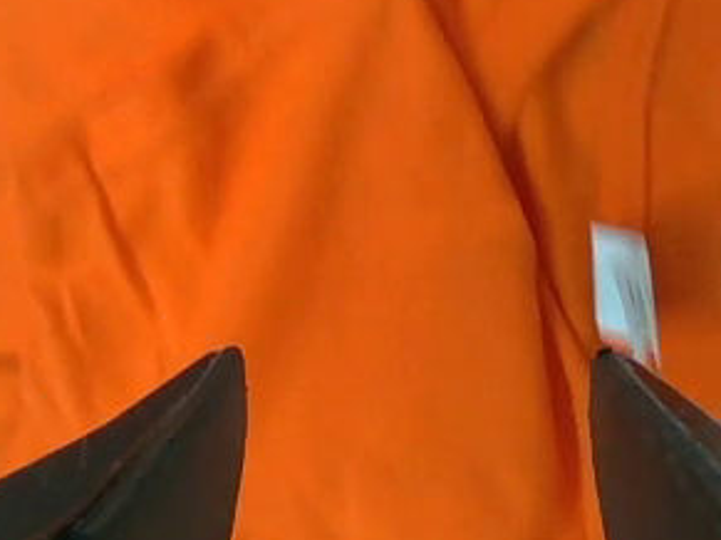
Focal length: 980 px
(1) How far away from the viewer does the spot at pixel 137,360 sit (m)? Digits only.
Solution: 0.285
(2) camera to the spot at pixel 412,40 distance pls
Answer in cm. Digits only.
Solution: 22.7
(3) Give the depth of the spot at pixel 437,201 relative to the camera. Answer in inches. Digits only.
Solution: 9.1
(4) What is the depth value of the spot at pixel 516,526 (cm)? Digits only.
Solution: 25.5
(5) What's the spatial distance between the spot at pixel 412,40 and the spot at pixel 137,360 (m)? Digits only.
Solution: 0.124
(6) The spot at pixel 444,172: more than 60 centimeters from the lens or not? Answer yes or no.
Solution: No
